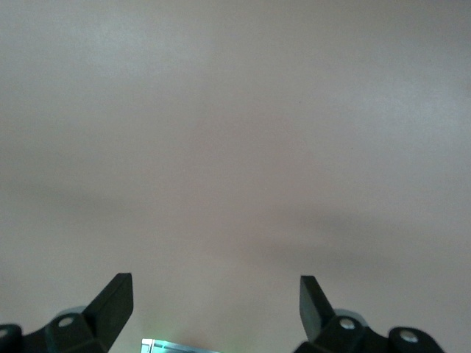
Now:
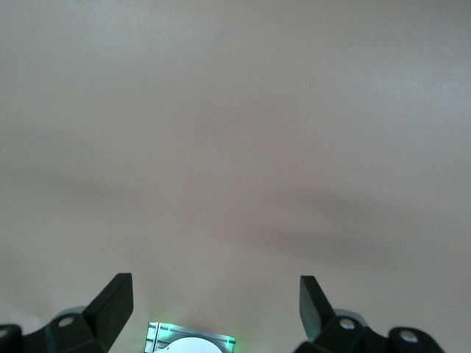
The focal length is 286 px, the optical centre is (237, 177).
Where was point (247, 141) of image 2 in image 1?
[240, 157]
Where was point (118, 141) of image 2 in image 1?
[115, 157]
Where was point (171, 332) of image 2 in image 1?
[165, 349]
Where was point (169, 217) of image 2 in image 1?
[164, 231]
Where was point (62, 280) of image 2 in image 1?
[56, 296]
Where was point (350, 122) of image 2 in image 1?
[339, 138]
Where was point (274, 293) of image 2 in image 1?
[269, 307]
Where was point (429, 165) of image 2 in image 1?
[416, 180]
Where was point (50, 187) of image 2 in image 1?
[47, 202]
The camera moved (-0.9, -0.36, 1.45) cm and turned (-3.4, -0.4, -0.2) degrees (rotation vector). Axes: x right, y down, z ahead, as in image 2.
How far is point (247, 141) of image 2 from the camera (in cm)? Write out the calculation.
Same point in image 1: (240, 157)
Lens distortion: small
Corrected for the turn = (240, 157) rotated by (3.4, 0.4, 0.2) degrees = (242, 140)
Shift in x = 242 − 247 = -5 px, too small to triangulate
Depth ≈ 51.6 cm
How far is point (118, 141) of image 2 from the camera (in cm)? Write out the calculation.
Same point in image 1: (115, 157)
Lens distortion: small
Corrected for the turn = (115, 157) rotated by (3.4, 0.4, 0.2) degrees = (117, 140)
Shift in x = 117 − 118 = -1 px, too small to triangulate
Depth ≈ 52.2 cm
